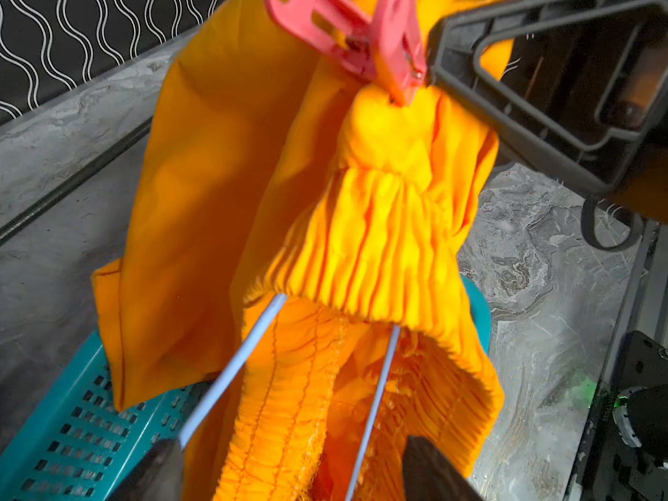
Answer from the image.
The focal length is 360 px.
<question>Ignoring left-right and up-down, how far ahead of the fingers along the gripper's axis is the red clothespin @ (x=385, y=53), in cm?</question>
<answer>Approx. 3.1 centimeters.</answer>
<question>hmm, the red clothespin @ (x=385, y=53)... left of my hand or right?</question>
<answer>Right.</answer>
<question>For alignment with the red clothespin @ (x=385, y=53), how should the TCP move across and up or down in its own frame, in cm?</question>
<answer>Right: 2.0 centimeters and up: 9.0 centimeters.</answer>
